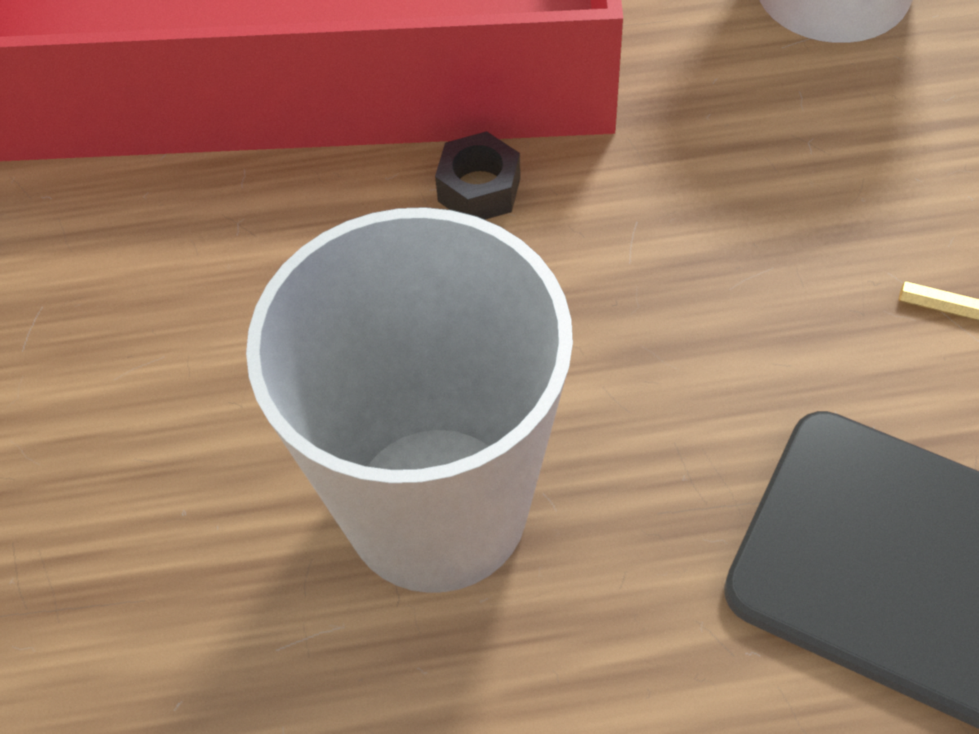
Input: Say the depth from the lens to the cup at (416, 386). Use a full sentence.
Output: The cup at (416, 386) is at a depth of 0.377 metres.
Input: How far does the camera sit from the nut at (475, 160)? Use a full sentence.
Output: The distance from the camera to the nut at (475, 160) comes out to 0.446 metres.
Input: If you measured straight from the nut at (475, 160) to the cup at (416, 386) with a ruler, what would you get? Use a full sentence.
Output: Measured point to point, the nut at (475, 160) and the cup at (416, 386) are 0.104 metres apart.
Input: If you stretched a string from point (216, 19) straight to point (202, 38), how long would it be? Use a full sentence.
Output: The vector from point (216, 19) to point (202, 38) has a length of 0.080 metres.
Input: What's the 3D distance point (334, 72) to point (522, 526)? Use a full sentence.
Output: Point (522, 526) lies at a distance from point (334, 72) of about 0.165 metres.
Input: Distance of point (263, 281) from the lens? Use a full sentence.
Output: Point (263, 281) sits 0.430 metres from the camera.
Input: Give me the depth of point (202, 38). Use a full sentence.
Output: By my estimate, point (202, 38) is 0.415 metres from the camera.
